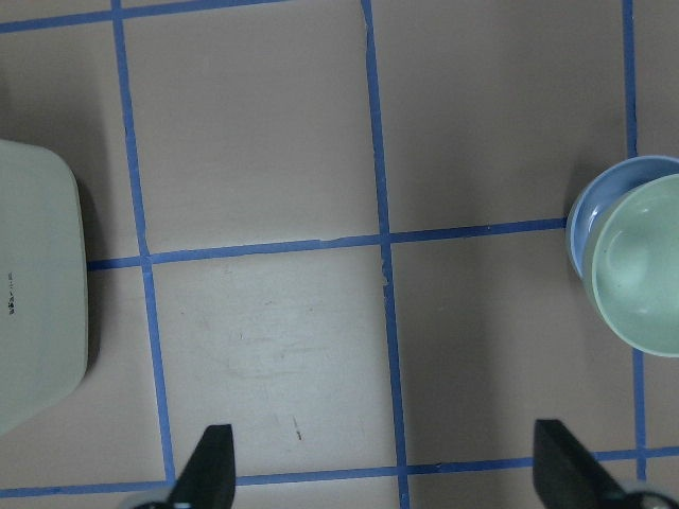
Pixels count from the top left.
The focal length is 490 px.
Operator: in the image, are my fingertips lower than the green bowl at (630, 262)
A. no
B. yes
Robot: B
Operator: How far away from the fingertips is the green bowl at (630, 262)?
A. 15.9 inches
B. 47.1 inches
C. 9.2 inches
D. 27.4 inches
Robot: A
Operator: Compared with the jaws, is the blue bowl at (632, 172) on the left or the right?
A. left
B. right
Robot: B
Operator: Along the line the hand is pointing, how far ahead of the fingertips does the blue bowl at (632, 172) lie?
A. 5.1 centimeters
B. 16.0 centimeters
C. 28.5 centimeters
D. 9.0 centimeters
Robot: C
